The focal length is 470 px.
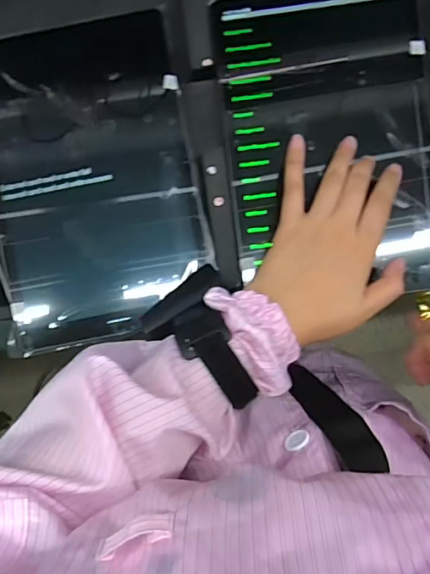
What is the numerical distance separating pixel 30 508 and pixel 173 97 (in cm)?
32.1

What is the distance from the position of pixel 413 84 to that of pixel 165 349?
0.299 m

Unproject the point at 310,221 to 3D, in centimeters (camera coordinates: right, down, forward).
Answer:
(6.9, -4.6, 34.8)

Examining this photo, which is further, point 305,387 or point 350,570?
point 305,387

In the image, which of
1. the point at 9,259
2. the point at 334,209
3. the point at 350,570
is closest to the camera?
the point at 350,570

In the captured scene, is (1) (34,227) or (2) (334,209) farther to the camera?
(1) (34,227)

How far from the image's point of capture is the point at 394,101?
1.318ft

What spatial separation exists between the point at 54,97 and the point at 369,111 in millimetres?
259

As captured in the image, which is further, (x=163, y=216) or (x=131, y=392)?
(x=163, y=216)

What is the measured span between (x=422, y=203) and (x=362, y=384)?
0.175 metres

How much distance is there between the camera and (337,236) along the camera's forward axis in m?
0.342

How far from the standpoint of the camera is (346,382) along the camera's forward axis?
446mm

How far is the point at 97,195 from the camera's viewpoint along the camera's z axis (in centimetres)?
39.8

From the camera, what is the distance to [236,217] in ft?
1.300

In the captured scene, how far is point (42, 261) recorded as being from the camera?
395mm

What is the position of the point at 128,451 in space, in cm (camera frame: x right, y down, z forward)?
(-5.0, 9.5, 26.8)

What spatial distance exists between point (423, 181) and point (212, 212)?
17.5cm

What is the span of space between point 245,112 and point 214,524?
0.324 m

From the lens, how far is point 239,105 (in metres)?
0.403

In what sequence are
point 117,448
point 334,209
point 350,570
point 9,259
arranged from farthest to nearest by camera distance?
1. point 9,259
2. point 334,209
3. point 117,448
4. point 350,570

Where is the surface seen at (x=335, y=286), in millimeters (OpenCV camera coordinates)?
(84, 0, 333)

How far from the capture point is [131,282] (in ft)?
1.309

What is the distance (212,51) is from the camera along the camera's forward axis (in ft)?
1.300
